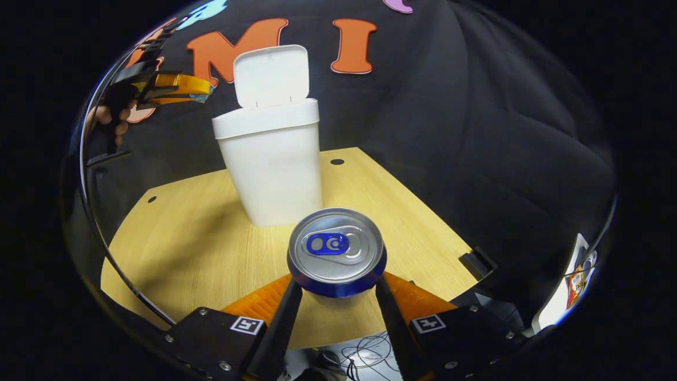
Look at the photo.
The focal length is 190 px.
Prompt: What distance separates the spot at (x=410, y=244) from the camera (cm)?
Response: In this image, the depth of the spot at (x=410, y=244) is roughly 30.9 centimeters.

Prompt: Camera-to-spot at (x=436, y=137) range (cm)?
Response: The distance between the lens and the spot at (x=436, y=137) is 61.4 centimeters.

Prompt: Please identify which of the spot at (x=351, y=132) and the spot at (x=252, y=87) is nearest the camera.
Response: Comparing the spot at (x=351, y=132) and the spot at (x=252, y=87), the smaller distance from the camera belongs to the spot at (x=252, y=87).

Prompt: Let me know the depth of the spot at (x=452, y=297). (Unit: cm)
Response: The distance between the lens and the spot at (x=452, y=297) is 20.1 centimeters.

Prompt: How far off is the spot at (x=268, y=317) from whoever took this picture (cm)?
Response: The distance from the camera to the spot at (x=268, y=317) comes out to 7.5 centimeters.

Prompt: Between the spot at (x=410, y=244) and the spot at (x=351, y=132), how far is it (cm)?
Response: A straight line from the spot at (x=351, y=132) to the spot at (x=410, y=244) would be 55.4 centimeters long.

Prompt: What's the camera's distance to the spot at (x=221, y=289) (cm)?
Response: The spot at (x=221, y=289) lies at roughly 22.3 centimeters from the camera.

